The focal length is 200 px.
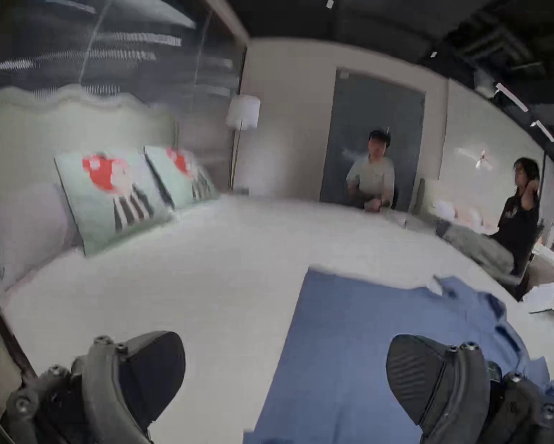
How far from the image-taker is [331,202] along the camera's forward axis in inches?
117.24

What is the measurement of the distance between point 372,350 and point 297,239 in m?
0.489

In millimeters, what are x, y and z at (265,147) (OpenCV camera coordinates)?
(-169, -1100, 2877)

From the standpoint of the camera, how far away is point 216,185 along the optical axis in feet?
8.326

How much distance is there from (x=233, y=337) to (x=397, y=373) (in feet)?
0.912

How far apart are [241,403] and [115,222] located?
63.6 cm

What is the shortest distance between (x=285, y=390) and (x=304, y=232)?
63.8 centimetres

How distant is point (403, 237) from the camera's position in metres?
0.900

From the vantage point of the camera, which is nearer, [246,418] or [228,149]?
[246,418]

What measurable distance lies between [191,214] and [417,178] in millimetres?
3176

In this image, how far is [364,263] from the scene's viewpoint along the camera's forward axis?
1.915ft

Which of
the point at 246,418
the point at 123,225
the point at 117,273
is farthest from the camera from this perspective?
the point at 123,225

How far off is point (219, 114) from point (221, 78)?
1.605 feet

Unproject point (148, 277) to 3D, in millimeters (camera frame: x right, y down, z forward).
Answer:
(-304, 122, 408)

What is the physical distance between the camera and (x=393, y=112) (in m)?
2.451

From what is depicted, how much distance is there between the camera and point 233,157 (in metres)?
2.943

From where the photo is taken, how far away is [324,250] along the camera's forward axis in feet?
2.140

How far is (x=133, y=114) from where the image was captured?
38.57 inches

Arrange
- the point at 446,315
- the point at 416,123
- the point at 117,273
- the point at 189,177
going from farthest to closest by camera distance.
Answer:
the point at 416,123 → the point at 189,177 → the point at 117,273 → the point at 446,315

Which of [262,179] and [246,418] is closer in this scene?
[246,418]

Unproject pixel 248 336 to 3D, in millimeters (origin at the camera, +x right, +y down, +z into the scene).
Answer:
(-49, 184, 294)

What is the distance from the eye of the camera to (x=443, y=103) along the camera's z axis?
2196 mm

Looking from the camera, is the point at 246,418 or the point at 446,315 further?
the point at 446,315
